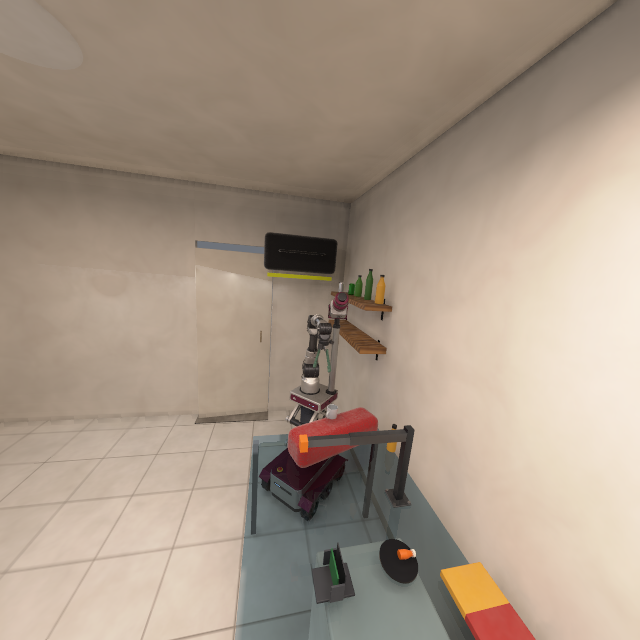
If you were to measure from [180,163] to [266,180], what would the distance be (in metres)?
0.73

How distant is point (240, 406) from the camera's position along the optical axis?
3.13m

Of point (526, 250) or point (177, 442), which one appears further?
point (177, 442)

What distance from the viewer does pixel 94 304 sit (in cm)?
262.3

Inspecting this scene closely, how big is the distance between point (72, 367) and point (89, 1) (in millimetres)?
3148

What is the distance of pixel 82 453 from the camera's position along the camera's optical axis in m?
2.36

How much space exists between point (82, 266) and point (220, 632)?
315.9 centimetres

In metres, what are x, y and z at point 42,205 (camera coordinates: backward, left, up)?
(-2.364, 2.660, 1.098)

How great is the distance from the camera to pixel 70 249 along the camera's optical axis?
8.140 ft

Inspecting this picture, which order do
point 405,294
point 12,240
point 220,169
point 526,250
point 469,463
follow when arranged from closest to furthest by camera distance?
point 526,250, point 469,463, point 405,294, point 220,169, point 12,240

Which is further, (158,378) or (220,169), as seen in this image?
(158,378)

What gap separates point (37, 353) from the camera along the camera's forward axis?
2.61 metres

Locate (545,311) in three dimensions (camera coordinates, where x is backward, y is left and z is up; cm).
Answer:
(-84.2, -77.0, 2.9)

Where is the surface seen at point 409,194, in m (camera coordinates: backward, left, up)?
(-1.695, -0.615, 0.863)

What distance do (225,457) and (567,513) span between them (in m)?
2.51

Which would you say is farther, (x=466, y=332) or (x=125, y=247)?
(x=125, y=247)

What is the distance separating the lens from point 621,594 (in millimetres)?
643

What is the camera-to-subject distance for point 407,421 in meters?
1.62

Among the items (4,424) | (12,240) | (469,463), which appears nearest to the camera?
(469,463)

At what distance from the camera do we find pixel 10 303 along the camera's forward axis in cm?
247.6

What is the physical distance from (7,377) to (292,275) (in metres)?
3.20

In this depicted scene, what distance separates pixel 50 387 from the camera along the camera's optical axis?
270.6cm

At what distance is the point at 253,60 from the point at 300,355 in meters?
2.68
